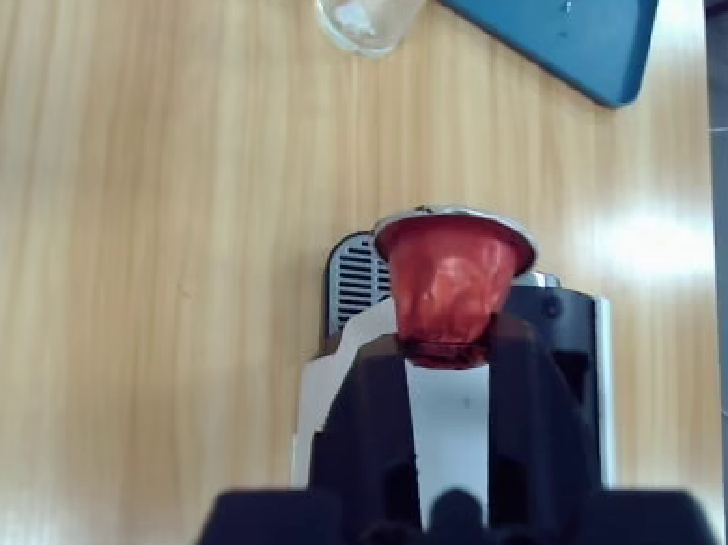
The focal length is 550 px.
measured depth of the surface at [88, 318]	35 cm
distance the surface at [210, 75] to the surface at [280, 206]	9 cm
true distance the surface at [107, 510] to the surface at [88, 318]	11 cm
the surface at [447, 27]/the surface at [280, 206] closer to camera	The surface at [280, 206]
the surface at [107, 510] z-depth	33 cm
